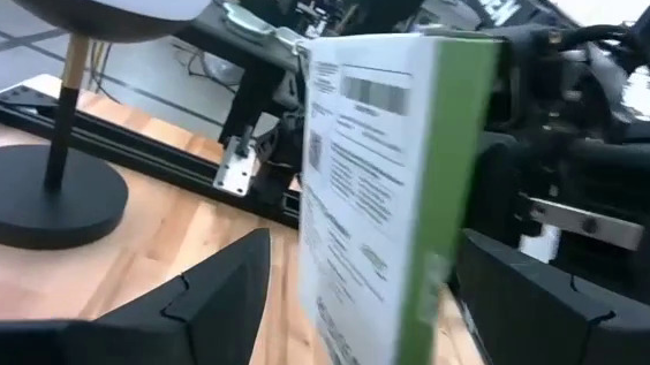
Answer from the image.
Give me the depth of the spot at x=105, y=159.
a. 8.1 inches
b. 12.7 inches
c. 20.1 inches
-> c. 20.1 inches
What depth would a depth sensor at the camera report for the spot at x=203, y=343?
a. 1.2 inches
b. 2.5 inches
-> b. 2.5 inches
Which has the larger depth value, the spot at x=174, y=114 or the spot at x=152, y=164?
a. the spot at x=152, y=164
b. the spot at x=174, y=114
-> b. the spot at x=174, y=114
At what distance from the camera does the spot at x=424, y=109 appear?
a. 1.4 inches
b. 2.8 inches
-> b. 2.8 inches
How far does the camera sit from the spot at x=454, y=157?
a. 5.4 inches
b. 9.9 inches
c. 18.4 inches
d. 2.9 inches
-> d. 2.9 inches
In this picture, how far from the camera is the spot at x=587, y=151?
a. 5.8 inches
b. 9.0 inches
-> a. 5.8 inches
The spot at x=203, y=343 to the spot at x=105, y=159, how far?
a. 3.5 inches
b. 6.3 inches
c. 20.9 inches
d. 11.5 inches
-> c. 20.9 inches
